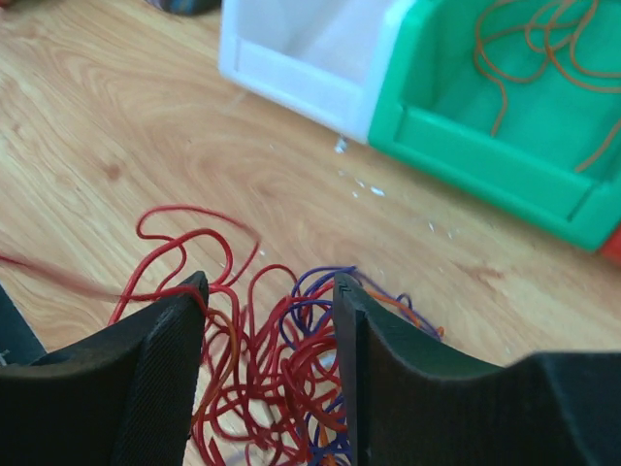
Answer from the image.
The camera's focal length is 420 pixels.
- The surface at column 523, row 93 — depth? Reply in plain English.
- The depth of the surface at column 523, row 93 is 0.253 m.
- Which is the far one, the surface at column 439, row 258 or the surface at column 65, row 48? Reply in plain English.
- For the surface at column 439, row 258 versus the surface at column 65, row 48, the deeper object is the surface at column 65, row 48.
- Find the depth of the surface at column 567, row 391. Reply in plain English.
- The camera sees the surface at column 567, row 391 at a depth of 0.033 m.
